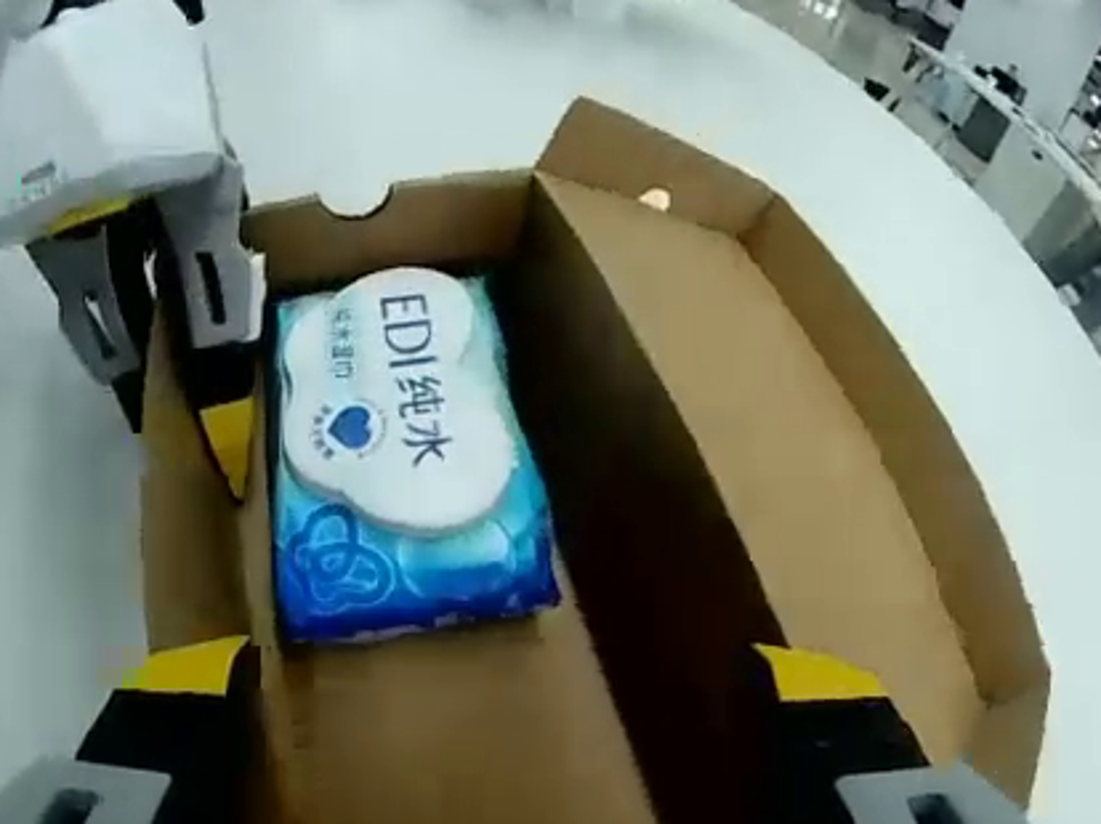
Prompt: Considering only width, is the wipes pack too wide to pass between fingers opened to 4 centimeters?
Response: Yes.

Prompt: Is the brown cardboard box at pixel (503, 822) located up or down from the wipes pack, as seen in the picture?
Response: down

